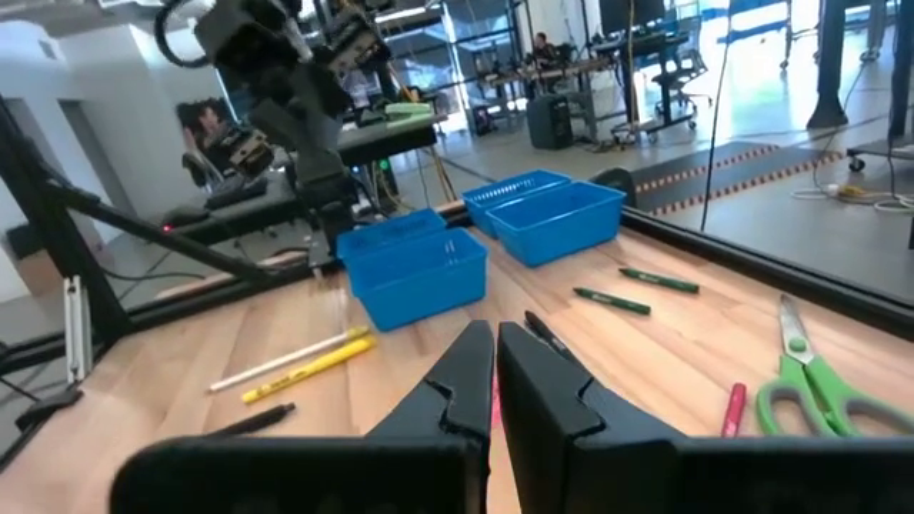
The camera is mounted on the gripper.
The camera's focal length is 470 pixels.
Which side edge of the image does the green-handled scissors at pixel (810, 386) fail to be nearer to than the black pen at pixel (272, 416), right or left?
left
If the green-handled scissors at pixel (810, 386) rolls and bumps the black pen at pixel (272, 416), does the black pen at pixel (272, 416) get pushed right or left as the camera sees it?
left
